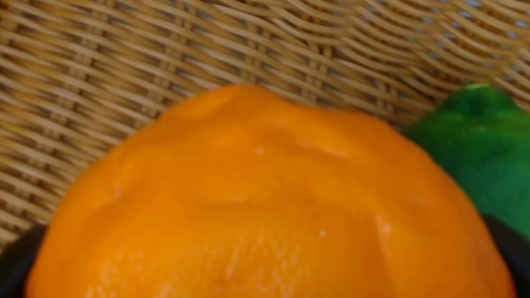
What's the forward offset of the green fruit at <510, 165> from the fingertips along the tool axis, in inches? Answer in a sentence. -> The forward offset of the green fruit at <510, 165> from the gripper's fingertips along the gripper's axis is 1.6in.
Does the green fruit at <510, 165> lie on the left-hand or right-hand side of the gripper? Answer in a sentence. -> Horizontally, the green fruit at <510, 165> is offset from the gripper to the right.
